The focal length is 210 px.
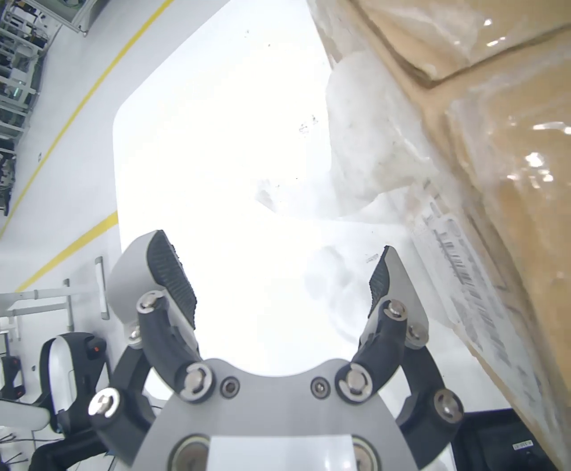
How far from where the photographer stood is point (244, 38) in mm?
296

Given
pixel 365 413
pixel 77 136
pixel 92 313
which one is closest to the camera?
pixel 365 413

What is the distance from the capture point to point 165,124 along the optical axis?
0.367 meters

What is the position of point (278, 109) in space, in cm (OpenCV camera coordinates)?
(-0.1, -16.2, 26.5)

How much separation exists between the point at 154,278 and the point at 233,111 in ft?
0.954

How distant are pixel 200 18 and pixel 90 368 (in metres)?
2.375

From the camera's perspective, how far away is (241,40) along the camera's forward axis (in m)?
0.298

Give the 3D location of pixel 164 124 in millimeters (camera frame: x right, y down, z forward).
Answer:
(-203, -202, 368)

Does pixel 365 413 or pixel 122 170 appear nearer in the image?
pixel 365 413

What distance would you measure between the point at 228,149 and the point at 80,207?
2272 mm

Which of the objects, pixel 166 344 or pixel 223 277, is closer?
pixel 166 344

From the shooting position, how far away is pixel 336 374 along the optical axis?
60 millimetres

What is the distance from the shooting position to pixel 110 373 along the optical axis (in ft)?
4.705

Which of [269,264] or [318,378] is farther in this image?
[269,264]

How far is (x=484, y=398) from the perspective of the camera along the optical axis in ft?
0.528

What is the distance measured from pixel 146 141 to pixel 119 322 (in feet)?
5.124

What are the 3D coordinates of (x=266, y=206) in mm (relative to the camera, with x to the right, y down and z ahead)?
(-16, -39, 266)

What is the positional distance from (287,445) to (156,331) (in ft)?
0.170

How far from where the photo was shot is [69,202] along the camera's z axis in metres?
1.927

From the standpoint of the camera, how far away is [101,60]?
73.24 inches

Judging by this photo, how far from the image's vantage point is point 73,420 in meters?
1.060

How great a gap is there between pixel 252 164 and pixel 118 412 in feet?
0.871

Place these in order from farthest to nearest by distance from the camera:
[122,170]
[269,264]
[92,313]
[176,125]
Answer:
[92,313] → [122,170] → [176,125] → [269,264]
